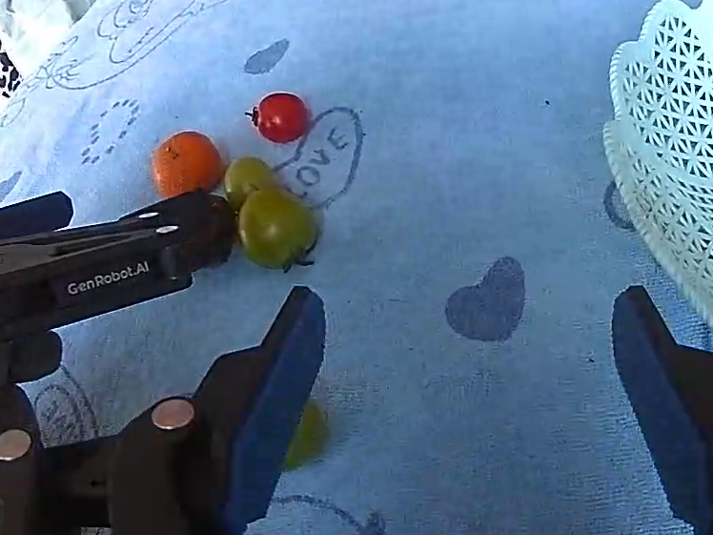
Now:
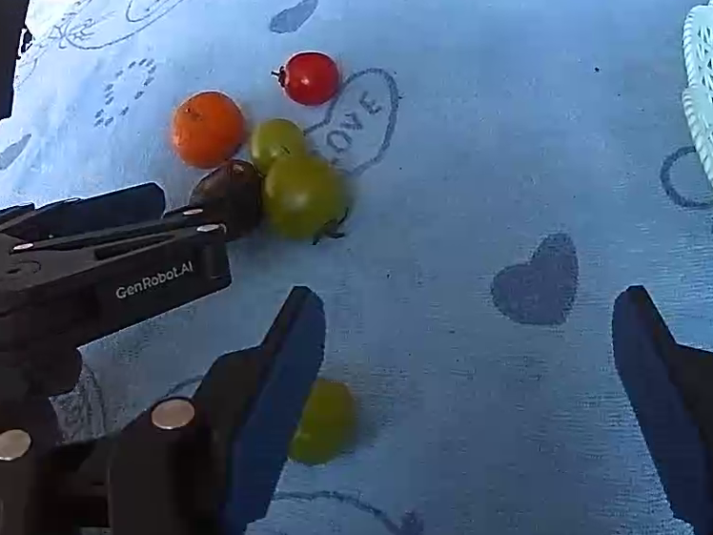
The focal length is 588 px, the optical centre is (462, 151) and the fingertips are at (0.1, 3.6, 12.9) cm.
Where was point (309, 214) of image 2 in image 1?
[280, 244]
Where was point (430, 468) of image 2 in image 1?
[393, 473]
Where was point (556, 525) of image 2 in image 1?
[514, 525]
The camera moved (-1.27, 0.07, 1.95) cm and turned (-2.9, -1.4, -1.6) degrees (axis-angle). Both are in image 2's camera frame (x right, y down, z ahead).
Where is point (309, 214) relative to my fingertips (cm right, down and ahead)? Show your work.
Match in image 1: (280, 244)
Lens distortion: too large to triangulate
Depth ≈ 22.4 cm
Right of the camera ≈ -6.0 cm
Down from the camera ≈ 2.5 cm
Offset = (right, down, depth) - fingertips = (-6.0, 2.5, 22.4) - (0.1, 3.6, 12.9) = (-6.1, -1.1, 9.5) cm
Would closing now pinch that exact spot? no
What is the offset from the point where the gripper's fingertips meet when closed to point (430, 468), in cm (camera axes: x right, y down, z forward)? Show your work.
Match in image 1: (393, 473)
Lens distortion: too large to triangulate
Depth ≈ 16.5 cm
Right of the camera ≈ -1.0 cm
Down from the camera ≈ 9.9 cm
Offset = (right, down, depth) - fingertips = (-1.0, 9.9, 16.5) - (0.1, 3.6, 12.9) = (-1.1, 6.3, 3.6) cm
Would closing now pinch that exact spot? no
